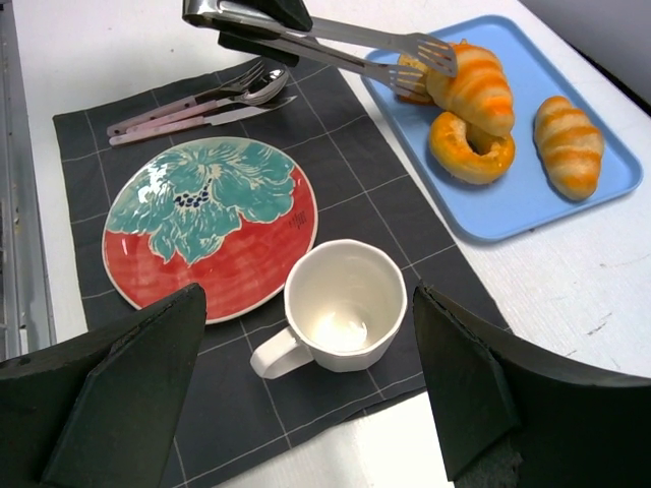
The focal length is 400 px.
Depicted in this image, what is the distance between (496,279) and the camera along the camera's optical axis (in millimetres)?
385

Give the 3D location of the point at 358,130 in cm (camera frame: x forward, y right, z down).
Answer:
(47.3, 3.9, -14.2)

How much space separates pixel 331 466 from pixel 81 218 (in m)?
0.365

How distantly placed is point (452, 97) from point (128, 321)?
0.410m

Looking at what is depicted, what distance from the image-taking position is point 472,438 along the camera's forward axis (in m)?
0.099

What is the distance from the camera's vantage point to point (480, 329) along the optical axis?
0.341 ft

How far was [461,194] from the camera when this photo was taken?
42.5cm

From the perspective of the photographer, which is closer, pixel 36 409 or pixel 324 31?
pixel 36 409

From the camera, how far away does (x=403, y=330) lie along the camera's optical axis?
0.361 meters

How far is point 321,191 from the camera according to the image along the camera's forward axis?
0.438m

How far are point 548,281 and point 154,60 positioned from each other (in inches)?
22.38

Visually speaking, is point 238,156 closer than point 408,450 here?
No

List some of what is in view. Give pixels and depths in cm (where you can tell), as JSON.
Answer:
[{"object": "blue tray", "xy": [570, 209], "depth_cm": 40.7}, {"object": "bread", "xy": [475, 86], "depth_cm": 40.0}, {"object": "smaller striped roll", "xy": [570, 142], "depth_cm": 41.1}, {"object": "ring doughnut", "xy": [470, 155]}]

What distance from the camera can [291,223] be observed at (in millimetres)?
406

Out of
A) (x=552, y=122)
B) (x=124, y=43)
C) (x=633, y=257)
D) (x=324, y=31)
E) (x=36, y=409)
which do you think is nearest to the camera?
(x=36, y=409)

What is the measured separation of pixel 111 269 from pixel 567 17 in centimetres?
66.1

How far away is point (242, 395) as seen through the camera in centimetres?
34.3

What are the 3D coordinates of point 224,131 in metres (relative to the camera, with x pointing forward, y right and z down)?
(0.485, -0.124, -0.145)
